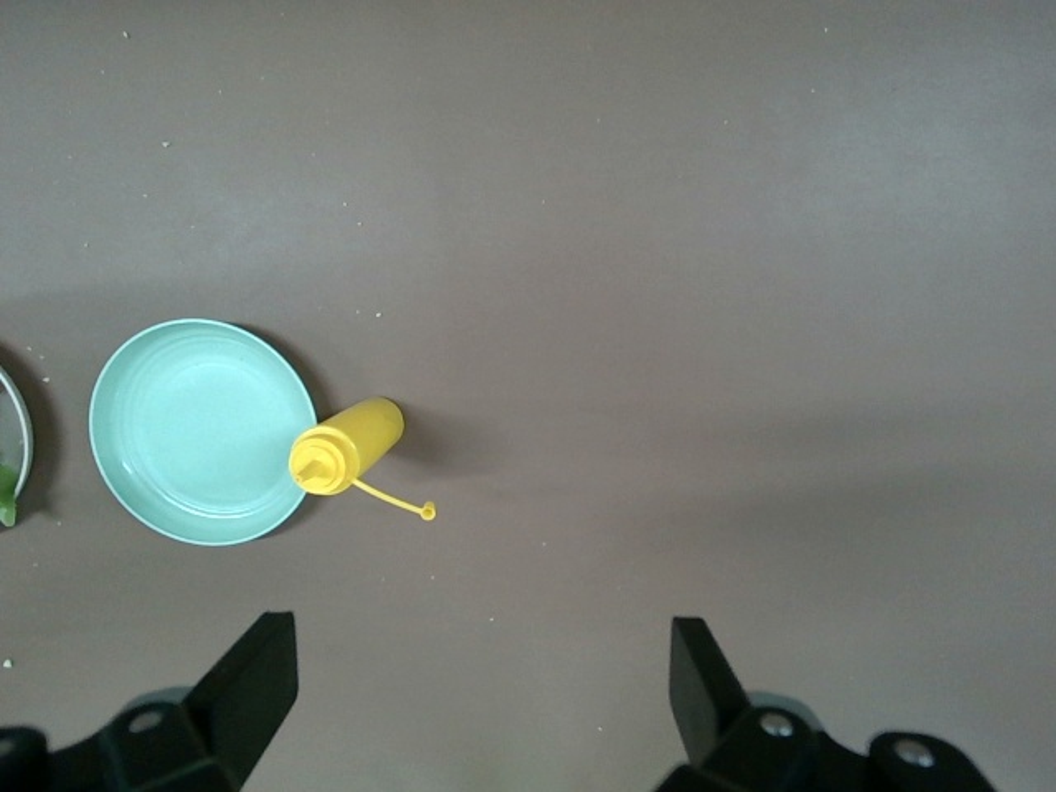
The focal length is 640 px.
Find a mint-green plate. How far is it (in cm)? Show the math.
Pixel: (200, 413)
Endpoints: (181, 541), (218, 323)
Span in the image = √((218 - 181)² + (541 - 323)²) = 221 px
Real span ≈ 19.7 cm
Depth = focal length × real span / span in the image = 640 × 19.7 / 221 = 57.0 cm
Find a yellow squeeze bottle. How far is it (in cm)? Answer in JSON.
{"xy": [339, 449], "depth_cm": 41.4}
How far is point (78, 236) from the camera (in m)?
0.541
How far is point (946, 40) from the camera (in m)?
0.499
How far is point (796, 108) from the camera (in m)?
0.509
